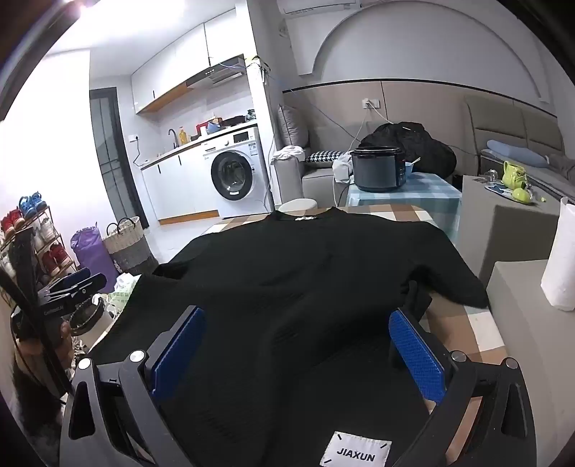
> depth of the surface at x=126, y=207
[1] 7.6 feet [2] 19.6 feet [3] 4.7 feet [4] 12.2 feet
[1]
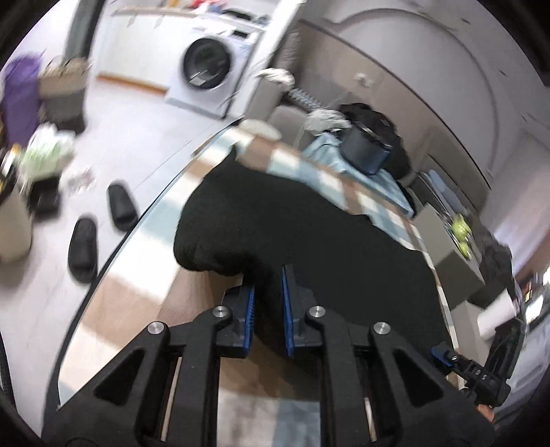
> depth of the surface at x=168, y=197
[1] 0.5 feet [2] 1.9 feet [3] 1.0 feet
[3]
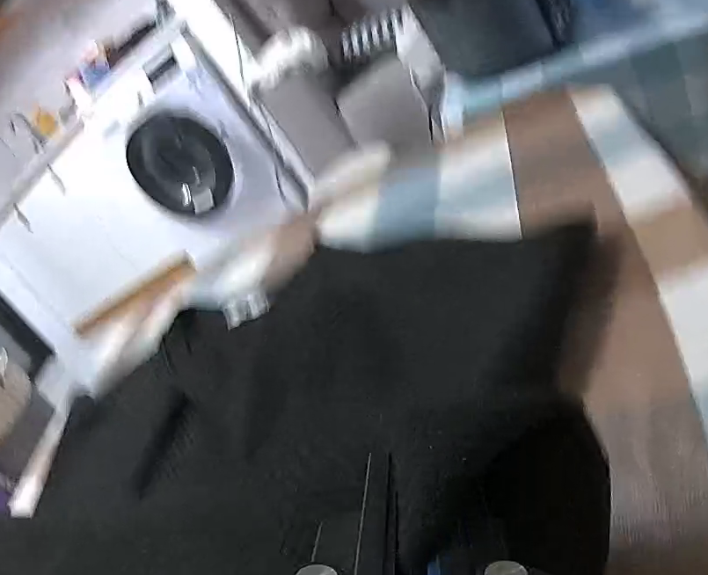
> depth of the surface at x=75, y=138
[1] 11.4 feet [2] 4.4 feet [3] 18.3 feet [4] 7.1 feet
[4]
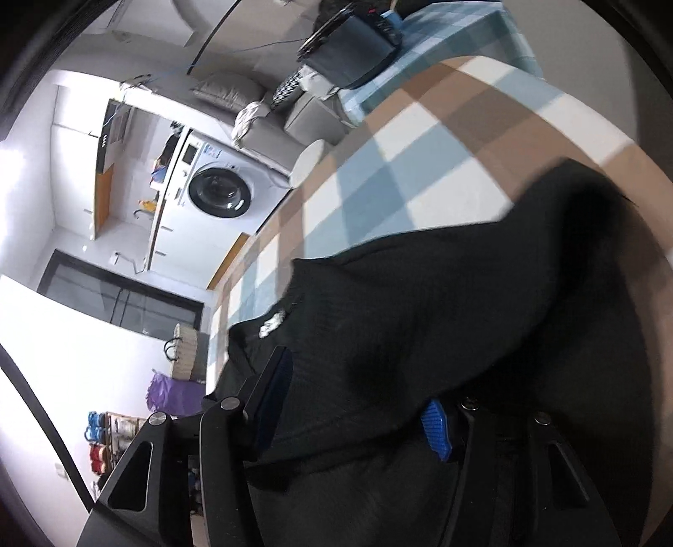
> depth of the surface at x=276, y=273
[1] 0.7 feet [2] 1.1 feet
[2]
